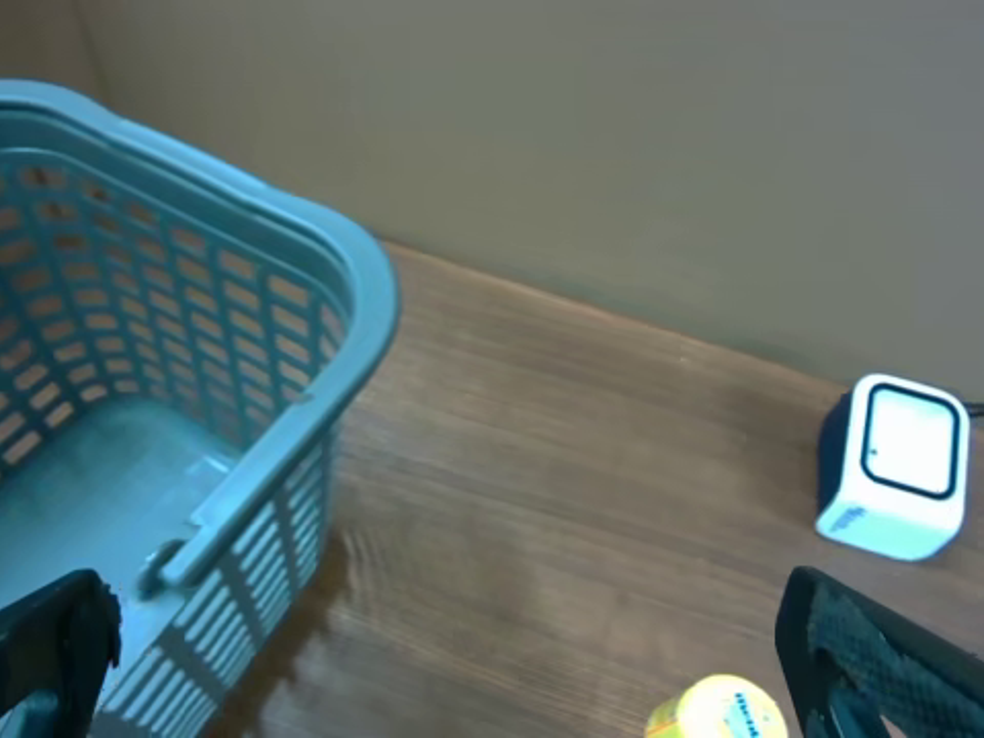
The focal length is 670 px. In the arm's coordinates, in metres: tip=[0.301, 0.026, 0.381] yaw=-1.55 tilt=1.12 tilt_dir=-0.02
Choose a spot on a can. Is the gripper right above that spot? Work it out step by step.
Can: at (722, 708)
Spot straight below the gripper: below the image
Gap right in the image ≈ 0.183 m
Gap up in the image ≈ 0.049 m
Image right, in the arm's axes = (cos(yaw), sin(yaw)) = (cos(-1.55), sin(-1.55)) = (0.021, -1.000)
Image up, in the arm's axes = (-sin(yaw), cos(yaw)) = (1.000, 0.021)
Move = gap right × image right + gap up × image up = 0.183 × (0.021, -1.000) + 0.049 × (1.000, 0.021) = (0.053, -0.182) m
New position = tip + move = (0.301, 0.026) + (0.053, -0.182) = (0.354, -0.156) m
Distance to move = √(0.053² + (-0.182)²) = 0.190 m
Lined up (within 0.02 m)? 0.190 ≥ 0.02, so no
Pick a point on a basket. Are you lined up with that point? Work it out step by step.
Basket: at (93, 320)
Spot straight below the gripper: below the image
Gap right in the image ≈ -0.228 m
Gap up in the image ≈ 0.280 m
Image right, in the arm's axes = (cos(yaw), sin(yaw)) = (cos(-1.55), sin(-1.55)) = (0.021, -1.000)
Image up, in the arm's axes = (-sin(yaw), cos(yaw)) = (1.000, 0.021)
Move = gap right × image right + gap up × image up = -0.228 × (0.021, -1.000) + 0.280 × (1.000, 0.021) = (0.275, 0.234) m
New position = tip + move = (0.301, 0.026) + (0.275, 0.234) = (0.576, 0.260) m
Distance to move = √(0.275² + 0.234²) = 0.361 m
Lined up (within 0.02 m)? 0.361 ≥ 0.02, so no
